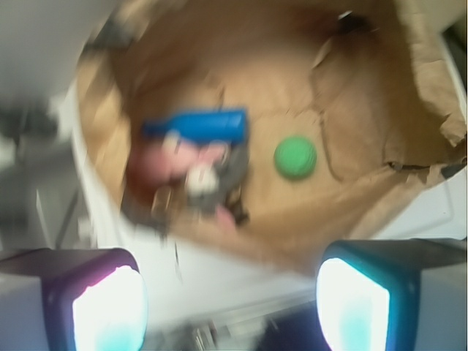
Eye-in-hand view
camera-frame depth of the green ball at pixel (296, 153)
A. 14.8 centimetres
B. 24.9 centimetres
B.
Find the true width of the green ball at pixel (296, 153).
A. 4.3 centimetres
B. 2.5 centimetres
A.
